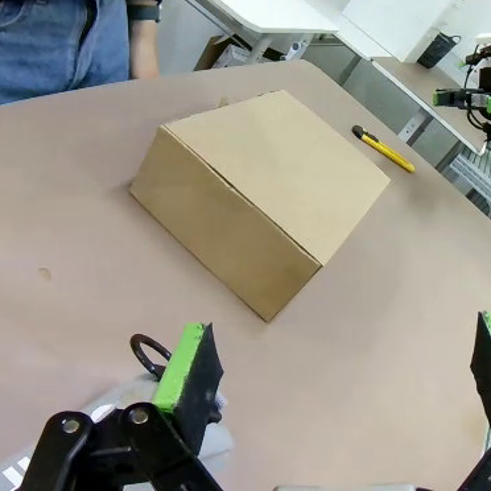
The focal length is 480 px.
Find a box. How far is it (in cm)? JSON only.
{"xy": [252, 181], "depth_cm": 40.2}
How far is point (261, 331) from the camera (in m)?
0.402
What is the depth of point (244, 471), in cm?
29.0
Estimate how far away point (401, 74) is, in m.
1.931
